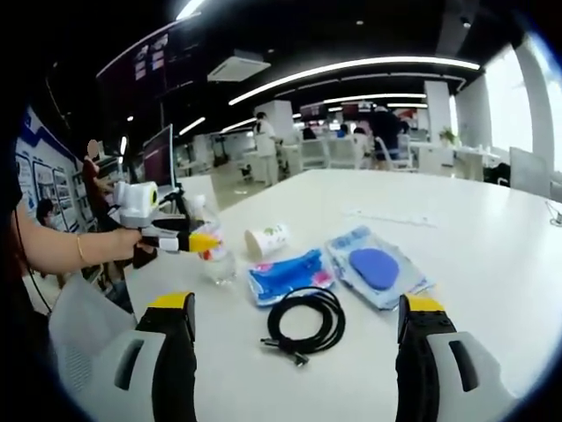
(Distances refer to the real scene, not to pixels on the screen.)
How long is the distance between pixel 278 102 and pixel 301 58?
2395mm

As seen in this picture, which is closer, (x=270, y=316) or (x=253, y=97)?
(x=270, y=316)

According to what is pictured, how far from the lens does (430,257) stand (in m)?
0.272

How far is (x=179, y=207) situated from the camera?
0.778 metres

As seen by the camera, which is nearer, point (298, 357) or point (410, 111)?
point (298, 357)

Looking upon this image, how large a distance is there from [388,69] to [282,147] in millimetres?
3595

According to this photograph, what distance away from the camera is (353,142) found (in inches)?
93.75

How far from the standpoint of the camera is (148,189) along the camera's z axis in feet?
0.787

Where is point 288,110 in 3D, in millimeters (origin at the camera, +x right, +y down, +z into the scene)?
(222, -3306, 5532)

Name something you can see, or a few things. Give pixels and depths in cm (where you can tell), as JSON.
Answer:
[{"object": "cup", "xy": [266, 240], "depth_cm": 37.3}, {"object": "table", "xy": [457, 229]}, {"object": "cable", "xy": [305, 320]}]

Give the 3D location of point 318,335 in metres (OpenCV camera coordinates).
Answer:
(0.044, 0.157, 0.193)

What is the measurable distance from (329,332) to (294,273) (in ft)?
0.392

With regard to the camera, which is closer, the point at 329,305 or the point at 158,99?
the point at 329,305

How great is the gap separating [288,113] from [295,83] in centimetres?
108.4

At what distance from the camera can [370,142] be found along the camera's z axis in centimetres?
251.8

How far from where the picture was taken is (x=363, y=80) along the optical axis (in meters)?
4.137

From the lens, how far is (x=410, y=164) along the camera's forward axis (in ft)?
7.430

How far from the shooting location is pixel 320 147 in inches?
113.35
